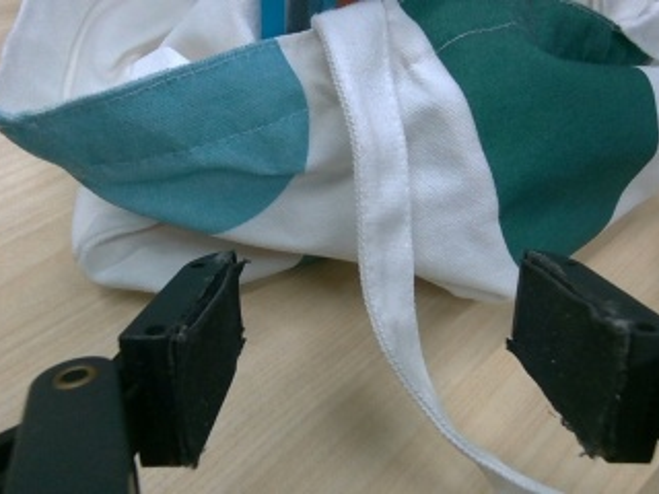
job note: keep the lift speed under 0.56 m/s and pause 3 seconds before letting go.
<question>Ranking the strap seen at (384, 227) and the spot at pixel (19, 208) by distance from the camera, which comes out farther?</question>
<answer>The spot at pixel (19, 208).</answer>
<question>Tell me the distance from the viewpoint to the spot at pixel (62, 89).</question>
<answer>178 mm.</answer>
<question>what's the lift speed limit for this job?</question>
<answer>the lift speed should stay under 0.56 m/s.</answer>
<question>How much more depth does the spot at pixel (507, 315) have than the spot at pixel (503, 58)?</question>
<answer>42 mm.</answer>
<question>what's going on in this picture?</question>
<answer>a white fabric bag with teal and dark green patches is lying on a light wood surface, in front of a black gripper's open jaws.</answer>
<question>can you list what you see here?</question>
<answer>cloth bag with a strap, wooden surface, gripper fingers</answer>
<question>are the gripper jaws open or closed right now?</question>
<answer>open</answer>
